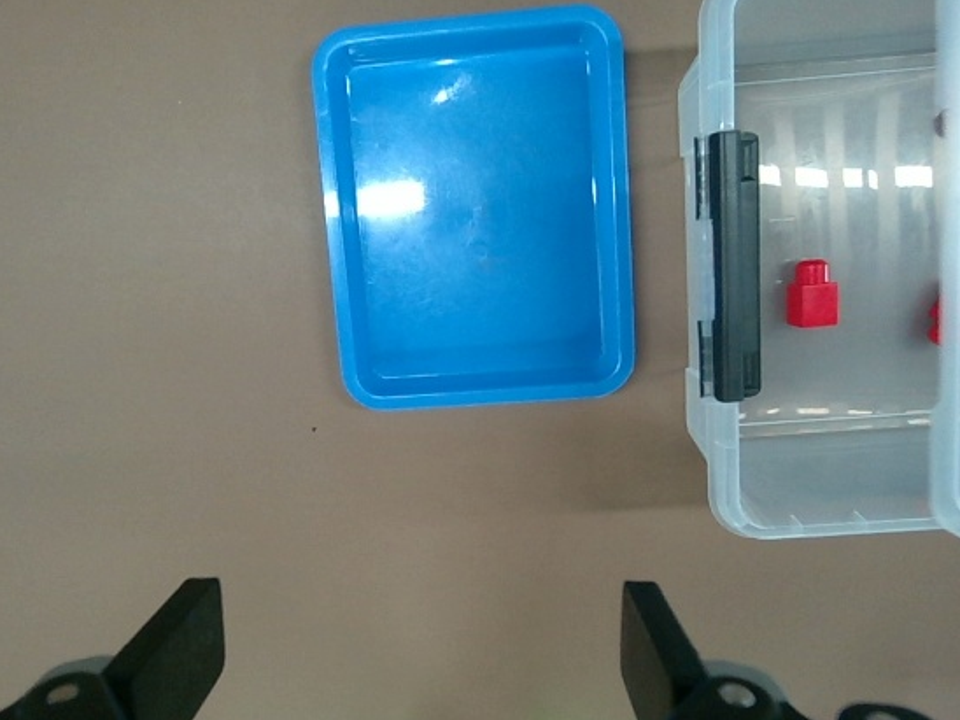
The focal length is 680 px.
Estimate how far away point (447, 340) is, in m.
0.638
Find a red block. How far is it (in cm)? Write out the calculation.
Pixel: (811, 296)
Opposite edges: (812, 260), (812, 326)
Size in the image = 326 - 260 = 66 px
True size ≈ 5.8 cm
Distance = focal length * true size / size in the image = 680 * 5.8 / 66 = 59.8 cm
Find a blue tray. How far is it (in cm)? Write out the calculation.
Pixel: (472, 130)
Opposite edges: (463, 18), (498, 401)
Size in the image = sqrt((498 - 463)^2 + (401 - 18)^2) = 385 px
True size ≈ 33.1 cm
Distance = focal length * true size / size in the image = 680 * 33.1 / 385 = 58.5 cm
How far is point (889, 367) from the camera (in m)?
0.625
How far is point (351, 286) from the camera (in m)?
0.618
